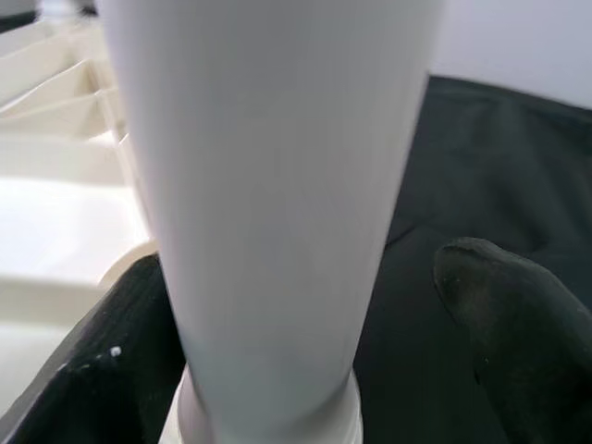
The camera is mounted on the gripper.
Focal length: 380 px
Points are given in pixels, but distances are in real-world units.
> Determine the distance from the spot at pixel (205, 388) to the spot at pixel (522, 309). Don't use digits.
Six centimetres
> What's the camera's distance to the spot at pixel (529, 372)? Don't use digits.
Six centimetres
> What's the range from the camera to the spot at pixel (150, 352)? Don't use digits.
Six centimetres
